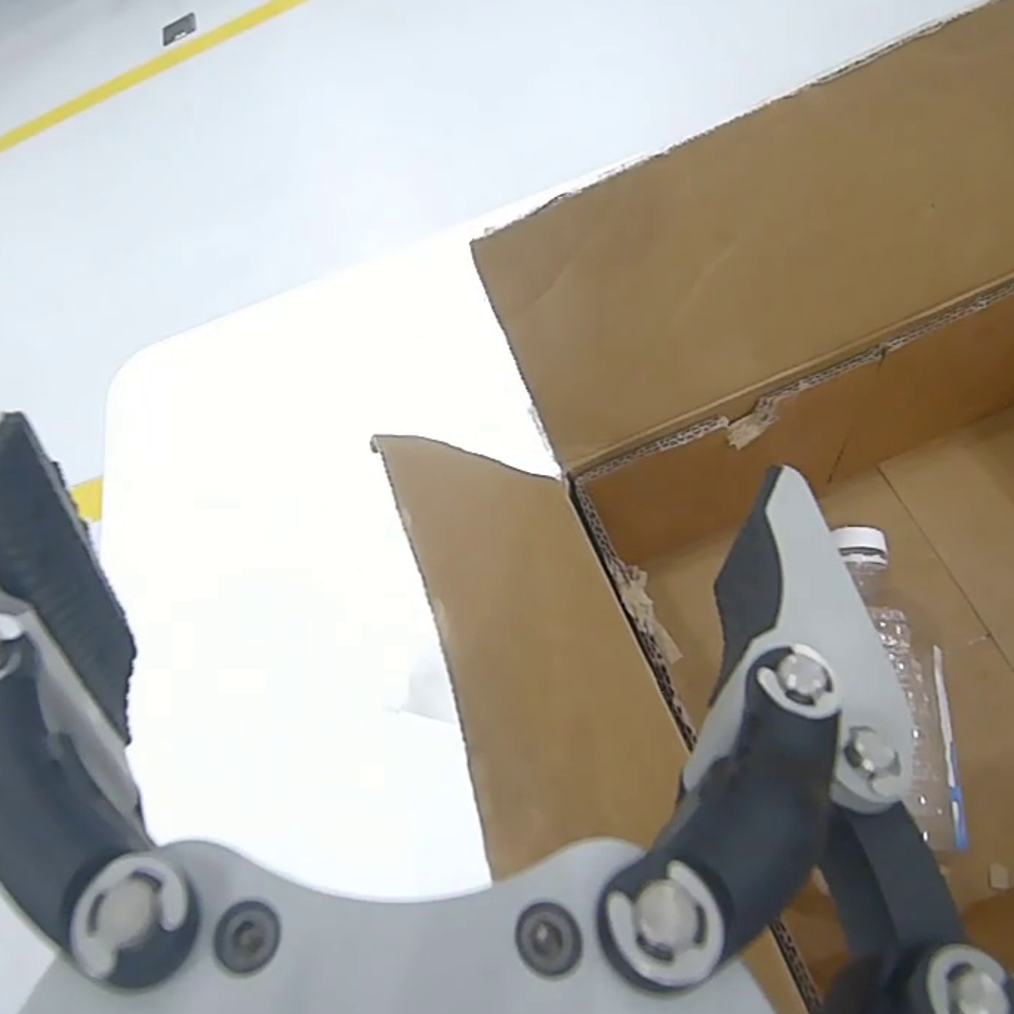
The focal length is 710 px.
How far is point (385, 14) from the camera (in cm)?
188.8
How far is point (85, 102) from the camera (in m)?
2.166
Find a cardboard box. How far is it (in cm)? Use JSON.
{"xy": [940, 283], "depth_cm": 29.4}
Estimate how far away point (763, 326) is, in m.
0.297
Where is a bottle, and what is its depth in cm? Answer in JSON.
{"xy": [934, 792], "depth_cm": 31.1}
